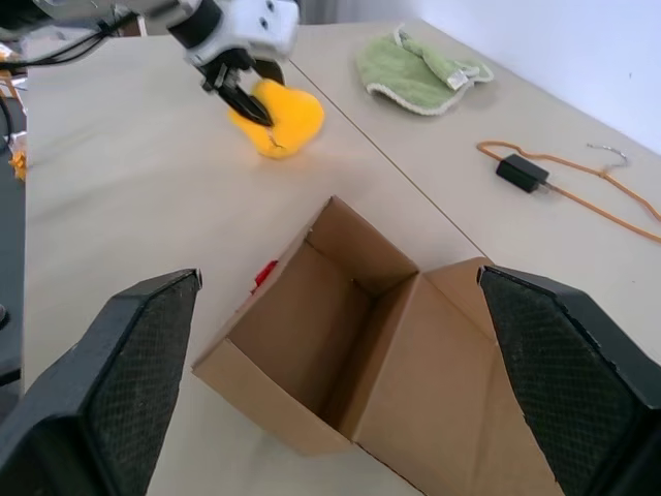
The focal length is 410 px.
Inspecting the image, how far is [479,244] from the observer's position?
1.366ft

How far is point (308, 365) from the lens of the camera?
0.939 ft

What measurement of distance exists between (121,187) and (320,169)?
21.0 cm

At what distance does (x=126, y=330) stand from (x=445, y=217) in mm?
410

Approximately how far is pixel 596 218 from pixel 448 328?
297 millimetres

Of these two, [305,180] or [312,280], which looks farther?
[305,180]

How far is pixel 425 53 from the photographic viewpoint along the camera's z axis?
2.199 feet

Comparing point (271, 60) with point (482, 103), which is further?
point (482, 103)

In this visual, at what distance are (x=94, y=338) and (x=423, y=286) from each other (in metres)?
0.254

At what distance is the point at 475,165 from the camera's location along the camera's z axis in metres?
0.515

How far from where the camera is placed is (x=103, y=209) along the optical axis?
38.6cm

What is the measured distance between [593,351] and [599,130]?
0.704m

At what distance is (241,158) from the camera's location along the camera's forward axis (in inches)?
18.14

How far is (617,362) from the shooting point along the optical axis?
0.060 meters

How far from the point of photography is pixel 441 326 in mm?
289

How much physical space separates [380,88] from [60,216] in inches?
17.22

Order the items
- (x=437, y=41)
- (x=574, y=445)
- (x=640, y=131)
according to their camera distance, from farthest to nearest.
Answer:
(x=437, y=41)
(x=640, y=131)
(x=574, y=445)

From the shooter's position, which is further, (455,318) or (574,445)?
(455,318)

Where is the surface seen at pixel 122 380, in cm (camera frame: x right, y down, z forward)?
(-3.1, 2.0, 6.2)

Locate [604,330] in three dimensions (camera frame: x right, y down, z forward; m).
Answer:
(0.045, 0.013, 0.066)

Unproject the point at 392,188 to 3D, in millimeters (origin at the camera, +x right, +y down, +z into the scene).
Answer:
(76, -68, 464)

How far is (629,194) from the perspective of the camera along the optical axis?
50.5 cm

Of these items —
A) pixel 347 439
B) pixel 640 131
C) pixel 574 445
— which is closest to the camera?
pixel 574 445
